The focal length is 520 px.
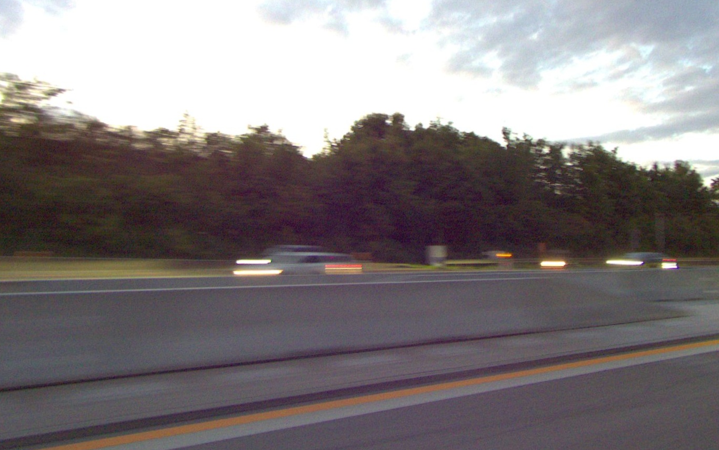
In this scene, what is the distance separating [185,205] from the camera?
34223 millimetres

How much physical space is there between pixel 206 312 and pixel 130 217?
30.2 m

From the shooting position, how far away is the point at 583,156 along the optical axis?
2257 inches

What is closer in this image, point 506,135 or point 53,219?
point 53,219

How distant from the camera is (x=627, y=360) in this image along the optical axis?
6.66 meters

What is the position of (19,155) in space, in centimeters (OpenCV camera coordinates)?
(-2443, -475, 3663)

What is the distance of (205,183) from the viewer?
3683cm

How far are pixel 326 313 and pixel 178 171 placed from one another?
39.6 metres

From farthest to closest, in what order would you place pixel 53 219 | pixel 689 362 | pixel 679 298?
pixel 53 219 > pixel 679 298 > pixel 689 362

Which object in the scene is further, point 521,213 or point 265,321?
point 521,213

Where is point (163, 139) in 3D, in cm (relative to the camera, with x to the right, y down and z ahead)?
(-1716, -719, 4475)

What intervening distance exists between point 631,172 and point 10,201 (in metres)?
62.6

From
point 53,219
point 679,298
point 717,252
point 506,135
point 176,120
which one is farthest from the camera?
point 717,252

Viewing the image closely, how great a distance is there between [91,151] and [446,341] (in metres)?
37.4

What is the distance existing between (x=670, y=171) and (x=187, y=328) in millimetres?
81825

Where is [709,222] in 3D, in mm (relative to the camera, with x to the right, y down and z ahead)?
(45217, -288, 67692)

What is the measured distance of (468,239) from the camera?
47615 millimetres

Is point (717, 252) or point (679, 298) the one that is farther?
point (717, 252)

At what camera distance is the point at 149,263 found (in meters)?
29.5

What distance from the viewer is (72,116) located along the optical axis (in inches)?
1576

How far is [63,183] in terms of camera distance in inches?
1206

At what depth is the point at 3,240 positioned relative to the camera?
94.9ft

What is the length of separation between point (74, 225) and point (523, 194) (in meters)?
39.6
